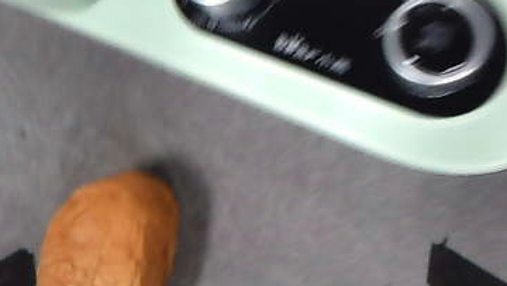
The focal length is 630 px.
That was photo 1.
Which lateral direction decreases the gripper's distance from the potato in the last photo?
left
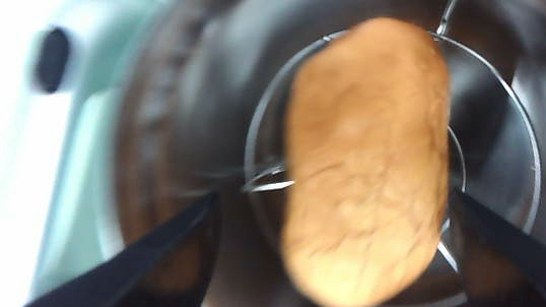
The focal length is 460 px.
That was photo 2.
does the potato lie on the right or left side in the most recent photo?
right
